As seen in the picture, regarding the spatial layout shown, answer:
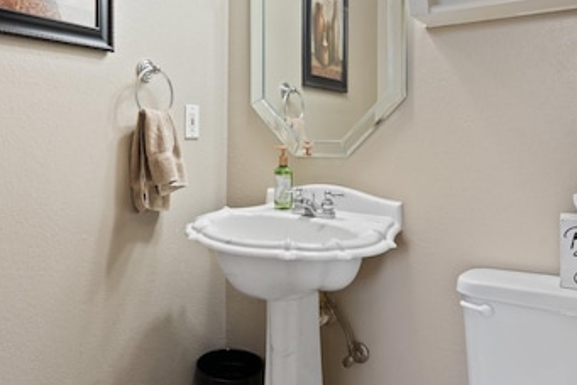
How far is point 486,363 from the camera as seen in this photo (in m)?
1.36

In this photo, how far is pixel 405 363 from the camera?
166 cm

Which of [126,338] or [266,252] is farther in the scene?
[126,338]

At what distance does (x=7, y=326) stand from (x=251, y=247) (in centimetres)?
65

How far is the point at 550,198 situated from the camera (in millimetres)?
1409

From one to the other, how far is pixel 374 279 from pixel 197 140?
2.49ft

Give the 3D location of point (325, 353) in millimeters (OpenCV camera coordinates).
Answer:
(116, 543, 1806)

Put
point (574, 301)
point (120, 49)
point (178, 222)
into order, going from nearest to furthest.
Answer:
point (574, 301) → point (120, 49) → point (178, 222)

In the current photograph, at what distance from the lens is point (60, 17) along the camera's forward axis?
1.27 meters

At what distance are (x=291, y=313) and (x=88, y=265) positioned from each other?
0.60 metres

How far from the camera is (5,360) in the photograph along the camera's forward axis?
1.26 metres

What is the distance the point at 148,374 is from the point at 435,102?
125 centimetres

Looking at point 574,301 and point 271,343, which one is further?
point 271,343

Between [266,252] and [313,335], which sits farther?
[313,335]

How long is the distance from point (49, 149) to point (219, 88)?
28.8 inches

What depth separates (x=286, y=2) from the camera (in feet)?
5.75

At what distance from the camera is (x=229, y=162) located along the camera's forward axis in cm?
193

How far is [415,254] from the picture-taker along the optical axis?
1.61 metres

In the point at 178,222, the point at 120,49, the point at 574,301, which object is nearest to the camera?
the point at 574,301

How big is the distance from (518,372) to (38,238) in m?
1.25

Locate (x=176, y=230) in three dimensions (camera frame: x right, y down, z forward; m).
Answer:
(-0.39, 0.13, 1.74)

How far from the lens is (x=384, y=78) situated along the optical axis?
1.58m

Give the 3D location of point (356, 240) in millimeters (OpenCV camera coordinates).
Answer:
(168, 121, 1356)
